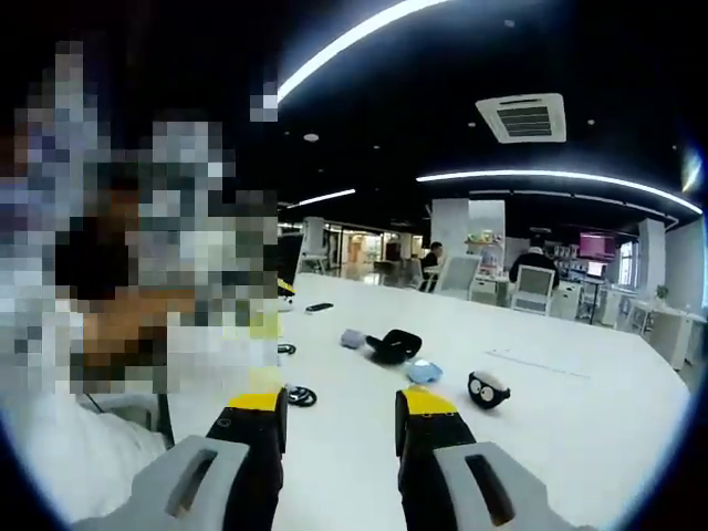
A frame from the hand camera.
<question>Compute the depth of the spot at pixel (x=527, y=154) in camera coordinates. In inches, please. Answer in JSON.</question>
<answer>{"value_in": 83.5}</answer>
<question>Am I right that the small grey-lilac block at (x=353, y=339) is closer to the camera than the spot at pixel (x=303, y=319), or not? Answer in JSON.</question>
<answer>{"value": true}</answer>
<question>How far is the spot at pixel (x=264, y=412) from where the picture was taken, in inches? Answer in JSON.</question>
<answer>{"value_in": 3.2}</answer>
<question>Does the spot at pixel (x=301, y=325) lie farther from the camera than the spot at pixel (x=370, y=474)? Answer in JSON.</question>
<answer>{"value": true}</answer>
<question>For my depth test, please say which of the spot at pixel (x=459, y=280) and the spot at pixel (x=381, y=414) is the farther object. Answer in JSON.</question>
<answer>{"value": "spot at pixel (x=459, y=280)"}</answer>
<question>distance from the spot at pixel (x=527, y=154) to the small grey-lilac block at (x=353, y=339), in inches? Answer in JSON.</question>
<answer>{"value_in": 138.2}</answer>
